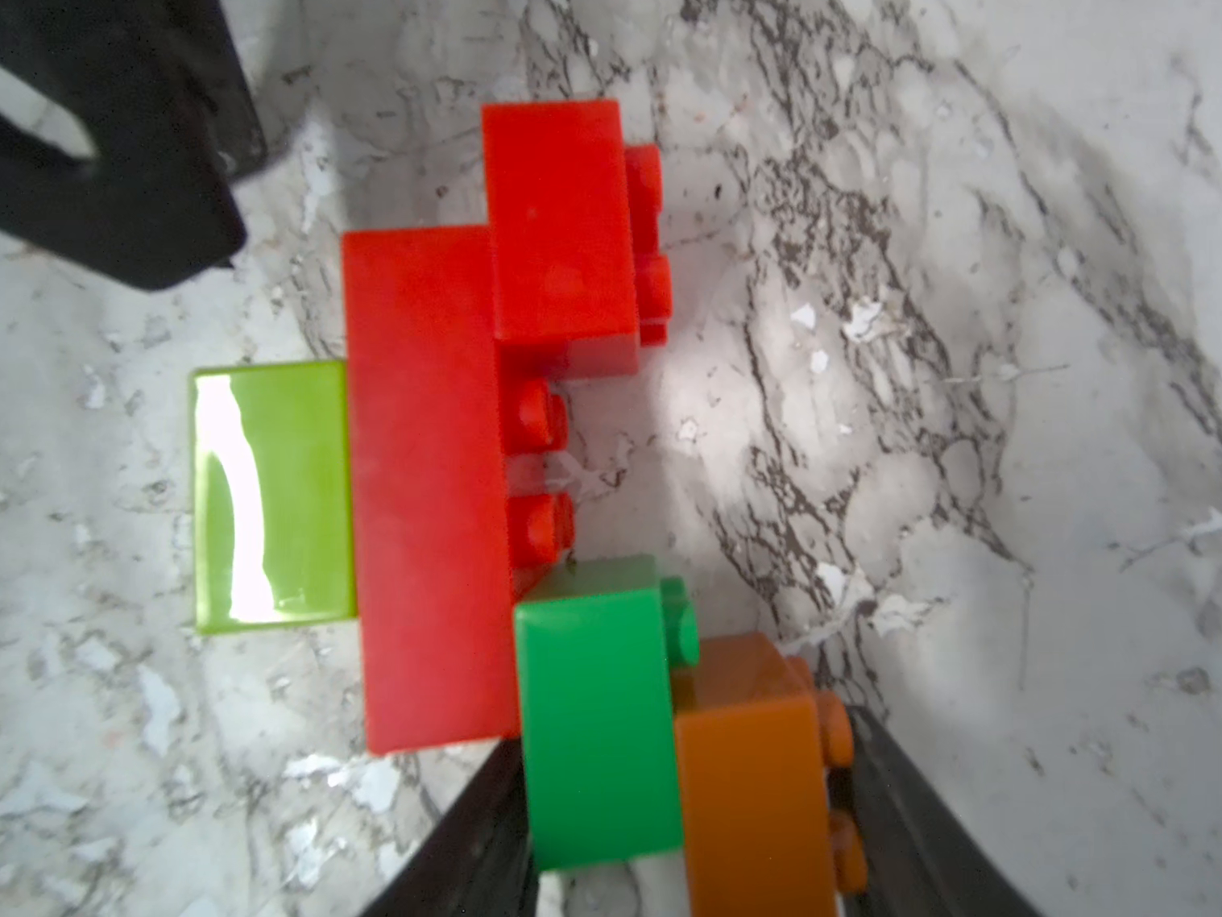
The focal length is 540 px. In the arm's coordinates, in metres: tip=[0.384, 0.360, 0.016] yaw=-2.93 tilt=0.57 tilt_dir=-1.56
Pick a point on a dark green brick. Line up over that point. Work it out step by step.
Dark green brick: pixel (600, 726)
Going straight down, the gripper lands at: (685, 745)
Offset right in the image ≈ -0.014 m
Offset up in the image ≈ 0.014 m
Image right, in the arm's axes = (cos(yaw), sin(yaw)) = (cos(-2.93), sin(-2.93)) = (-0.978, -0.210)
Image up, in the arm's axes = (-sin(yaw), cos(yaw)) = (0.210, -0.978)
Move = offset right * image right + offset up * image up = -0.014 * (-0.978, -0.210) + 0.014 * (0.210, -0.978) = (0.017, -0.011) m
Goal = tip + move = (0.384, 0.360) + (0.017, -0.011) = (0.401, 0.349) m
Distance to move = sqrt(0.017^2 + (-0.011)^2) = 0.02025 m
Already lined up (within 0.02 m)? 0.02025 >= 0.02, so no
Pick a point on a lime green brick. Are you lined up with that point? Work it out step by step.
Lime green brick: pixel (273, 492)
Going straight down, the gripper lands at: (685, 745)
Offset right in the image ≈ -0.060 m
Offset up in the image ≈ 0.041 m
Image right, in the arm's axes = (cos(yaw), sin(yaw)) = (cos(-2.93), sin(-2.93)) = (-0.978, -0.210)
Image up, in the arm's axes = (-sin(yaw), cos(yaw)) = (0.210, -0.978)
Move = offset right * image right + offset up * image up = -0.060 * (-0.978, -0.210) + 0.041 * (0.210, -0.978) = (0.067, -0.027) m
Goal = tip + move = (0.384, 0.360) + (0.067, -0.027) = (0.451, 0.333) m
Distance to move = sqrt(0.067^2 + (-0.027)^2) = 0.072 m
Lined up (within 0.02 m)? 0.072 >= 0.02, so no
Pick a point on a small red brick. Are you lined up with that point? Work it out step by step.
Small red brick: pixel (558, 223)
Going straight down, the gripper lands at: (685, 745)
Offset right in the image ≈ -0.021 m
Offset up in the image ≈ 0.076 m
Image right, in the arm's axes = (cos(yaw), sin(yaw)) = (cos(-2.93), sin(-2.93)) = (-0.978, -0.210)
Image up, in the arm's axes = (-sin(yaw), cos(yaw)) = (0.210, -0.978)
Move = offset right * image right + offset up * image up = -0.021 * (-0.978, -0.210) + 0.076 * (0.210, -0.978) = (0.036, -0.070) m
Goal = tip + move = (0.384, 0.360) + (0.036, -0.070) = (0.420, 0.290) m
Distance to move = sqrt(0.036^2 + (-0.070)^2) = 0.079 m
Lined up (within 0.02 m)? 0.079 >= 0.02, so no
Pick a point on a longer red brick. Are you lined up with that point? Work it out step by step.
Longer red brick: pixel (428, 492)
Going straight down, the gripper lands at: (685, 745)
Offset right in the image ≈ -0.038 m
Offset up in the image ≈ 0.042 m
Image right, in the arm's axes = (cos(yaw), sin(yaw)) = (cos(-2.93), sin(-2.93)) = (-0.978, -0.210)
Image up, in the arm's axes = (-sin(yaw), cos(yaw)) = (0.210, -0.978)
Move = offset right * image right + offset up * image up = -0.038 * (-0.978, -0.210) + 0.042 * (0.210, -0.978) = (0.046, -0.033) m
Goal = tip + move = (0.384, 0.360) + (0.046, -0.033) = (0.430, 0.327) m
Distance to move = sqrt(0.046^2 + (-0.033)^2) = 0.057 m
Lined up (within 0.02 m)? 0.057 >= 0.02, so no
